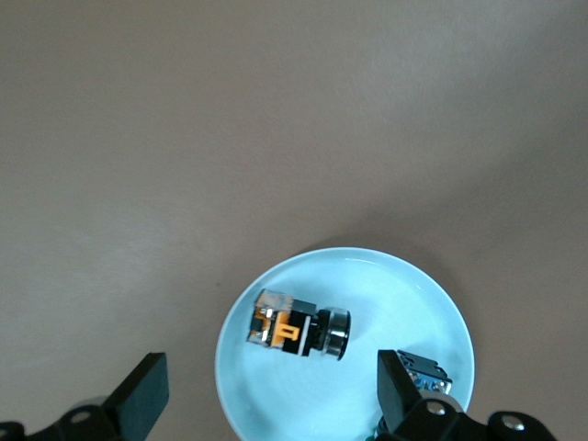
[request] Hey, which is nearer the camera, the light blue plate at (431, 303) or the spot at (122, 421)?
[reply] The spot at (122, 421)
[request] How far off is the light blue plate at (431, 303) from the orange switch at (296, 333)?
[reply] 102 mm
[request] Estimate how far from the lens the orange switch at (296, 333) is.
[reply] 234 mm
[request] The spot at (110, 51) closer than 400 mm to the lens?
[reply] Yep
[request] how far the spot at (168, 361) from the spot at (122, 421)
[reply] 178 mm
[request] What is the distance between the camera and the spot at (168, 361)?
[reply] 279 mm
[request] Range to the spot at (395, 138)?
[reply] 253 mm
[request] 500 mm — is the spot at (408, 134) closer than that to the camera?
[reply] Yep
